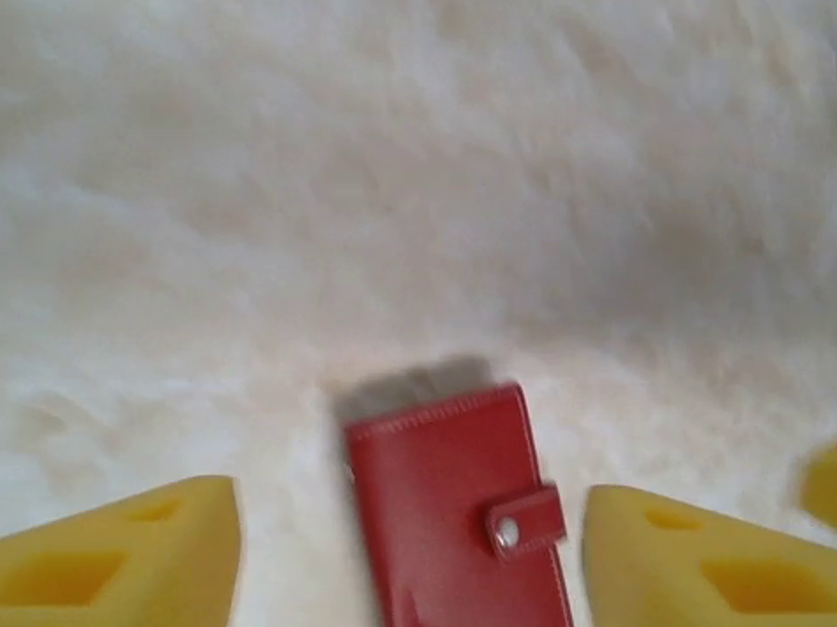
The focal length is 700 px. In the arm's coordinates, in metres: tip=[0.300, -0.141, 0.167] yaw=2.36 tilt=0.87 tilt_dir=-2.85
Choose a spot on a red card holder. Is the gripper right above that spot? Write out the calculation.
Red card holder: at (459, 516)
Going straight down, the gripper lands at: (174, 481)
Error right in the picture ≈ 0.098 m
Error up in the picture ≈ -0.012 m
Picture right, in the arm's axes = (cos(yaw), sin(yaw)) = (cos(2.36), sin(2.36)) = (-0.710, 0.704)
Picture up, in the arm's axes = (-sin(yaw), cos(yaw)) = (-0.704, -0.710)
Move = error right × picture right + error up × picture up = 0.098 × (-0.710, 0.704) + (-0.012) × (-0.704, -0.710) = (-0.061, 0.078) m
Target = tip + move = (0.300, -0.141) + (-0.061, 0.078) = (0.239, -0.063) m
Distance to move = √((-0.061)² + 0.078²) = 0.099 m
Lined up (within 0.02 m)? 0.099 ≥ 0.02, so no
